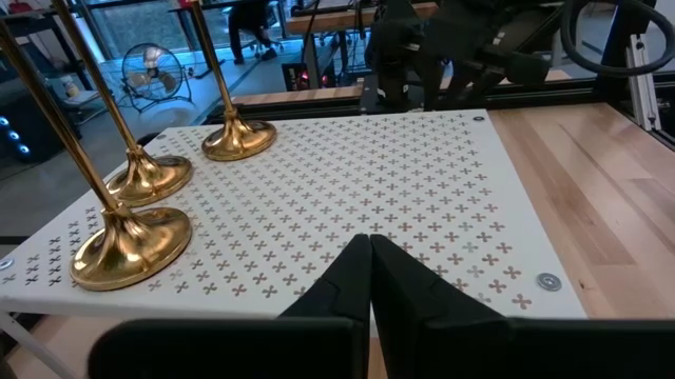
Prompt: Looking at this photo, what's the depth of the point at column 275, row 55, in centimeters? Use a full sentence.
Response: The distance between the lens and the point at column 275, row 55 is 409.8 cm.

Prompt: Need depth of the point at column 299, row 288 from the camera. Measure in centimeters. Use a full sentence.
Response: The distance from the camera to the point at column 299, row 288 is 17.4 cm.

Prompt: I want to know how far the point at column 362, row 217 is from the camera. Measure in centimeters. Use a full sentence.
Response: In this image, the depth of the point at column 362, row 217 is roughly 21.6 cm.

